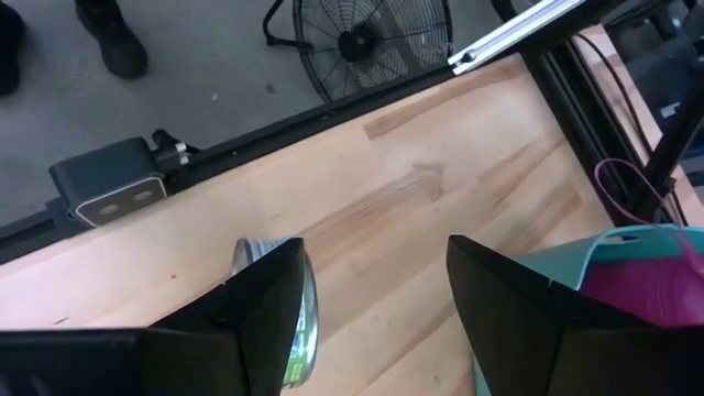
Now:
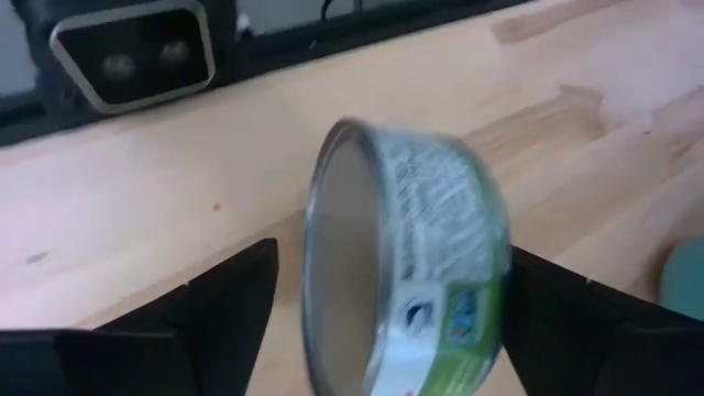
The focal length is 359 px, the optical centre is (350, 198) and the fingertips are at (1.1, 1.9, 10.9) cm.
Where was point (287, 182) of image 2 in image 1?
[218, 253]
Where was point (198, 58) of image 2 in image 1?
[158, 193]
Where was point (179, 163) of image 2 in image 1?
[146, 249]
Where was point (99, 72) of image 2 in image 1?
[97, 214]
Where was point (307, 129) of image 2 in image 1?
[230, 218]
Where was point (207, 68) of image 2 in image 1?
[163, 194]
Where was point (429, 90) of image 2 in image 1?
[318, 179]
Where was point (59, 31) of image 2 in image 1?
[80, 207]
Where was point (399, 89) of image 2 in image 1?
[297, 181]
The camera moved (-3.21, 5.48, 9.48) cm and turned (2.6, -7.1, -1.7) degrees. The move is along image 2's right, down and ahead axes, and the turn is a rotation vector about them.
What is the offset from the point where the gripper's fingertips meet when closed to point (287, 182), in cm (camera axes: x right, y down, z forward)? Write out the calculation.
In image 1: (218, 253)
Lens distortion: small
Corrected for the turn = (218, 253) rotated by (-2.6, 7.1, 1.7) degrees = (264, 264)
Disparity in y = 264 - 182 = 82 px
Pixels from centre = 264 - 198 = 66 px
Depth = (focal length × move down - pixels from centre × move ahead) / disparity = (359 × 5.48 - 66 × 9.48) / 82 = (1967.32 - 625.68) / 82 = 1341.64 / 82 = 16.4 cm
Right of the camera = (x - centre x) × depth / focal length = (287 - 350) × 16.4 / 359 = -2.9 cm
Down from the camera = (y - centre y) × depth / focal length = (182 - 198) × 16.4 / 359 = -0.7 cm
Offset = (right, down, depth) - fingertips = (-2.9, -0.7, 16.4) - (1.1, 1.9, 10.9) = (-4.0, -2.6, 5.5) cm
Between the fingers? no
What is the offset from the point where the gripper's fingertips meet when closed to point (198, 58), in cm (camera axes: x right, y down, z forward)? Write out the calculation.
In image 1: (158, 193)
Lens distortion: small
Corrected for the turn = (158, 193) rotated by (-2.6, 7.1, 1.7) degrees = (212, 204)
Disparity in y = 204 - 58 = 146 px
Pixels from centre = 204 - 198 = 6 px
Depth = (focal length × move down - pixels from centre × move ahead) / disparity = (359 × 5.48 - 6 × 9.48) / 146 = (1967.32 - 56.88) / 146 = 1910.44 / 146 = 13.1 cm
Right of the camera = (x - centre x) × depth / focal length = (198 - 350) × 13.1 / 359 = -5.5 cm
Down from the camera = (y - centre y) × depth / focal length = (58 - 198) × 13.1 / 359 = -5.1 cm
Offset = (right, down, depth) - fingertips = (-5.5, -5.1, 13.1) - (1.1, 1.9, 10.9) = (-6.6, -7.0, 2.2) cm
Between the fingers? no
